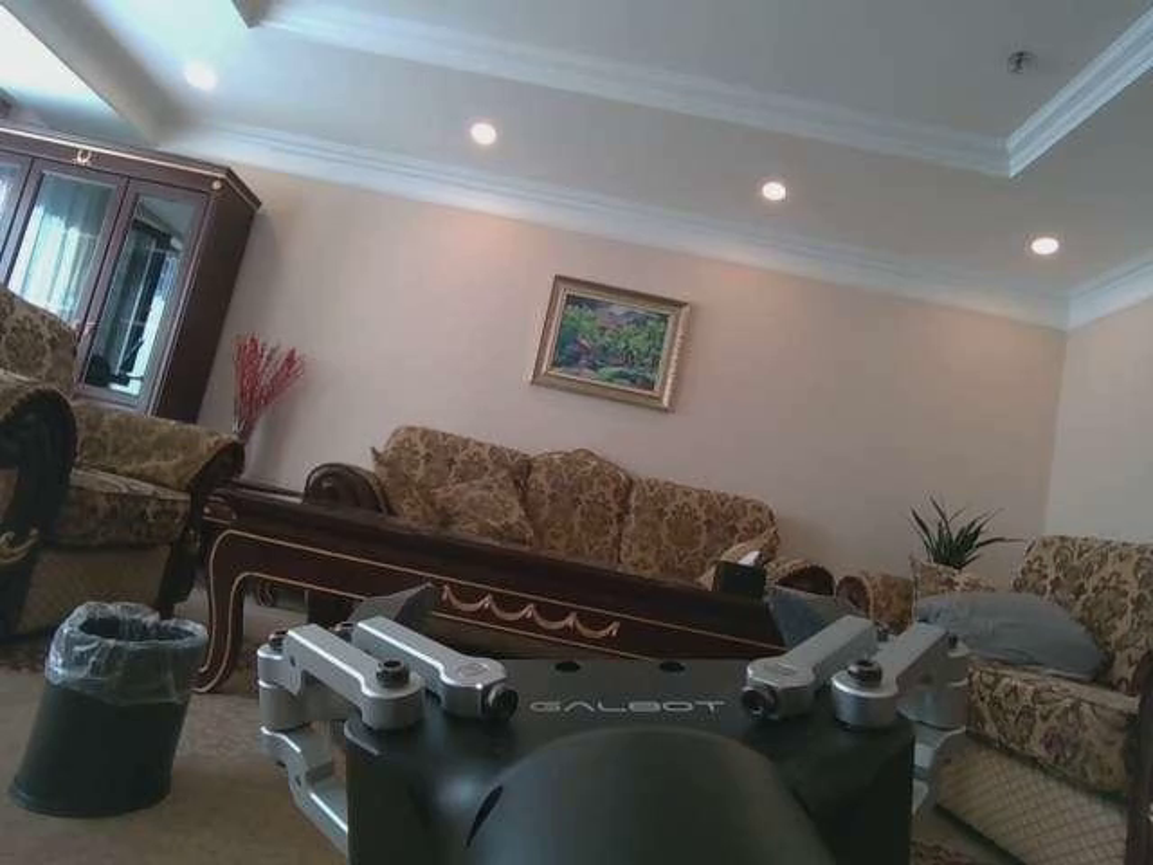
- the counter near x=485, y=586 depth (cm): 180.6
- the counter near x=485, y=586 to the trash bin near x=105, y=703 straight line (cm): 87.8
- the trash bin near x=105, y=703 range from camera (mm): 1094
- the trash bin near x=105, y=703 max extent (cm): 36.1
